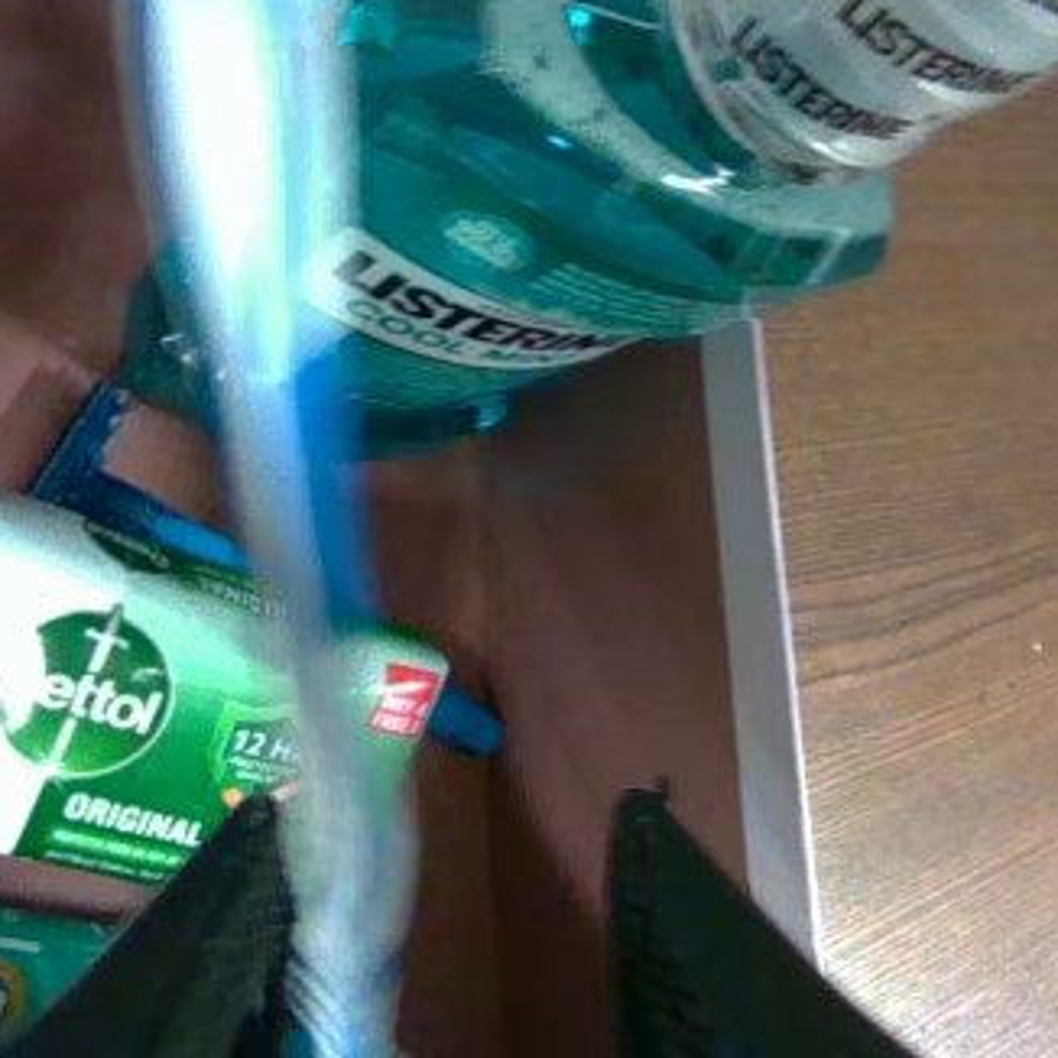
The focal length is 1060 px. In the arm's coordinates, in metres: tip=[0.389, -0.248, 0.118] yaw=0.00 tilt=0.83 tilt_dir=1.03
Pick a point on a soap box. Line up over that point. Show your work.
Soap box: at (89, 722)
Where the gripper would land: (169, 790)
Offset right in the picture ≈ -0.014 m
Offset up in the picture ≈ 0.011 m
Picture right, in the arm's axes = (cos(yaw), sin(yaw)) = (cos(0.00), sin(0.00)) = (1.000, 0.000)
Picture up, in the arm's axes = (-sin(yaw), cos(yaw)) = (0.000, 1.000)
Move = offset right × picture right + offset up × picture up = -0.014 × (1.000, 0.000) + 0.011 × (0.000, 1.000) = (-0.014, 0.011) m
New position = tip + move = (0.389, -0.248) + (-0.014, 0.011) = (0.375, -0.237) m
Distance to move = √((-0.014)² + 0.011²) = 0.018 m
Already lined up (within 0.02 m)? 0.018 < 0.02, so yes
